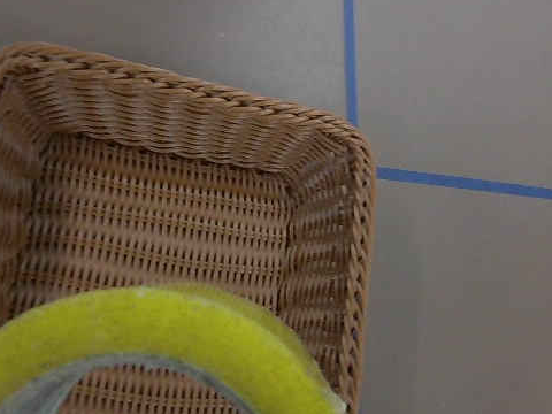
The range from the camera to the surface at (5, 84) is 30 centimetres.
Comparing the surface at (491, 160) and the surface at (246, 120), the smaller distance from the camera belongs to the surface at (246, 120).
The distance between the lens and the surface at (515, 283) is 46 centimetres.
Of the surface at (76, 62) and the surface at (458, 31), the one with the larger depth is the surface at (458, 31).
